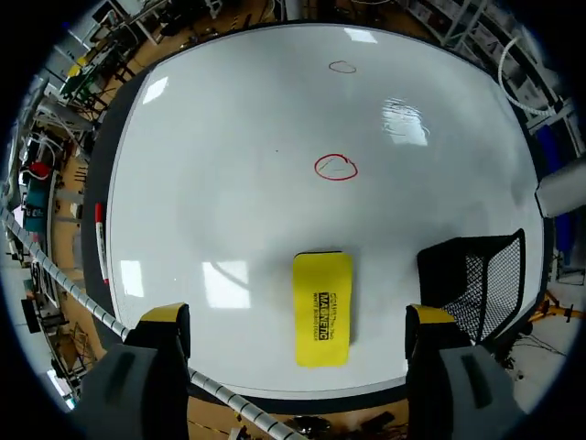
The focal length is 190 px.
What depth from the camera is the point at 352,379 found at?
0.542 feet

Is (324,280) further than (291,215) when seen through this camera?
No

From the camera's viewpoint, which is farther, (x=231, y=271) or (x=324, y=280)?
(x=231, y=271)

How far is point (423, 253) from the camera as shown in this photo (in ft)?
0.560

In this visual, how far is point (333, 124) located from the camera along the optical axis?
0.190 meters

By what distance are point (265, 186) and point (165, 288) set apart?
0.571ft

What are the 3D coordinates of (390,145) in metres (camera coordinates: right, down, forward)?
(0.103, -0.088, 0.185)

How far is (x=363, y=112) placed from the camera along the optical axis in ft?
0.622

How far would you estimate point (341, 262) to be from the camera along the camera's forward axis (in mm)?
156

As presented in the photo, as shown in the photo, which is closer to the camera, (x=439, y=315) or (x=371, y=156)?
(x=439, y=315)

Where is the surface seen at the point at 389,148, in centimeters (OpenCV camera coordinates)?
(10.1, -8.3, 18.5)

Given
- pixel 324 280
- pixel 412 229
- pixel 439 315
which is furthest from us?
pixel 412 229

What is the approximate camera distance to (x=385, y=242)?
177mm

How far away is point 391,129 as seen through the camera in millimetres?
186

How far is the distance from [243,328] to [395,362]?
182 millimetres

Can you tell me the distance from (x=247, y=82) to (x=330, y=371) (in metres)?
0.373

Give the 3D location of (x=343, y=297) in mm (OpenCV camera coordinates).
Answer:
(39, 61, 151)

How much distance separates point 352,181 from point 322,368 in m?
0.205

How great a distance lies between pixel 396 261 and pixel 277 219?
126 mm

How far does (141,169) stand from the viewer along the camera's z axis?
202 millimetres

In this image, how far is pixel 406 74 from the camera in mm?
192

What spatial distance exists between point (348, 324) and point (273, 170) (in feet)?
0.530

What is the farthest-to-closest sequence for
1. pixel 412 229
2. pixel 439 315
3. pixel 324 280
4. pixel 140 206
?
1. pixel 140 206
2. pixel 412 229
3. pixel 324 280
4. pixel 439 315
